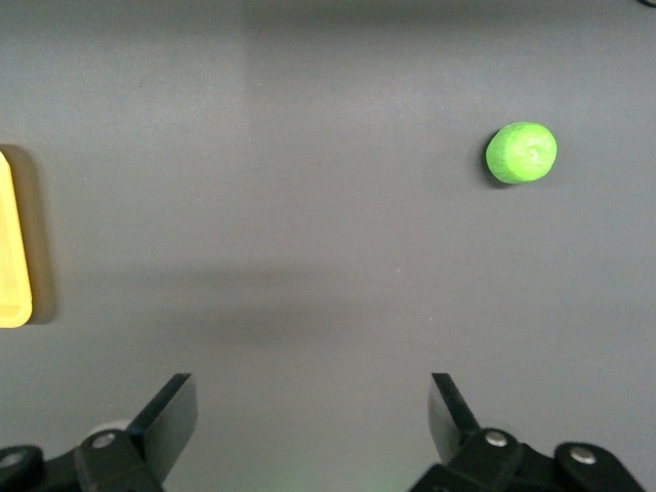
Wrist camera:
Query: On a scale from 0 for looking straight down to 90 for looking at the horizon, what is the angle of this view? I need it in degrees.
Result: 13
